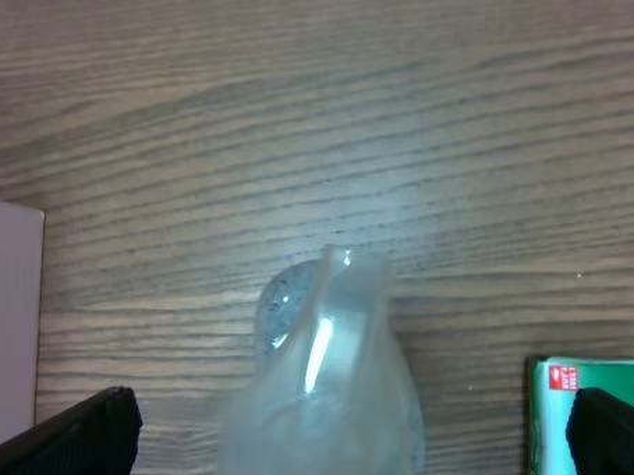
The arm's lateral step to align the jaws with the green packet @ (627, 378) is 12.9 cm to the right.
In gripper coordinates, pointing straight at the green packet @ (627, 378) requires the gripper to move down.
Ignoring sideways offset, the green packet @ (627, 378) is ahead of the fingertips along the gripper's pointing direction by 9.3 cm.
